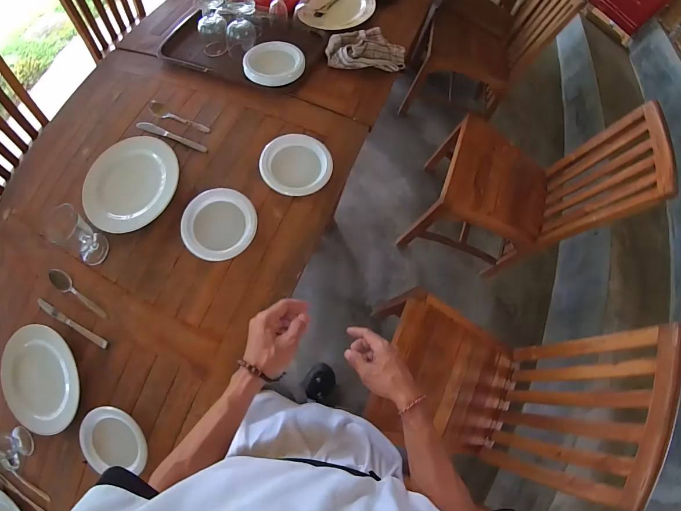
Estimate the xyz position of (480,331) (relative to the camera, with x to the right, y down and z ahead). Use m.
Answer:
(0.420, 0.223, 0.993)

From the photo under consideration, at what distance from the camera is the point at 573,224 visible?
0.944 meters

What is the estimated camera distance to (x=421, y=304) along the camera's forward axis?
980mm

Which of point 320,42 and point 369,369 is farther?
point 320,42

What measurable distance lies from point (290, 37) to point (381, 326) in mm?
1036

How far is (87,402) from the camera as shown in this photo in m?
0.513

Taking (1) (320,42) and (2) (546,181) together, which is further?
(2) (546,181)

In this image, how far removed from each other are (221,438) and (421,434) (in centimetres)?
27.0

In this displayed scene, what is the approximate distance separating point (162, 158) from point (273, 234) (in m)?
0.286

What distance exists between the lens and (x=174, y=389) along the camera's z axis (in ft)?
1.834

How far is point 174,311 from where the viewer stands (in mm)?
599

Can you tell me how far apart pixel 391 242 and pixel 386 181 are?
0.928 ft

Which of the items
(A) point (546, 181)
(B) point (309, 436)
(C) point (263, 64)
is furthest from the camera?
(A) point (546, 181)

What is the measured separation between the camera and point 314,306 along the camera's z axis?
1.353 metres

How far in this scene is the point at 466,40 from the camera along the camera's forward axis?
1388 mm

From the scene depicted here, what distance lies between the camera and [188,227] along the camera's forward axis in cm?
64.0

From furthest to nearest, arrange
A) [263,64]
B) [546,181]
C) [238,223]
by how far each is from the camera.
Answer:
[546,181] → [263,64] → [238,223]

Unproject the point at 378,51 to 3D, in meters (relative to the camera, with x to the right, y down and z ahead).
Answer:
(0.105, -0.512, 0.793)

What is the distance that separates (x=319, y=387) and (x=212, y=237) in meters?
0.811

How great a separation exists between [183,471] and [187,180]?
548 mm

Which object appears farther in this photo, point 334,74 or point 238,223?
point 334,74

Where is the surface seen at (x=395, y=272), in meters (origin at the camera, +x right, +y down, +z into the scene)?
(0.229, 0.069, 1.488)

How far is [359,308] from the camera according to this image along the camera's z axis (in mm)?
1388
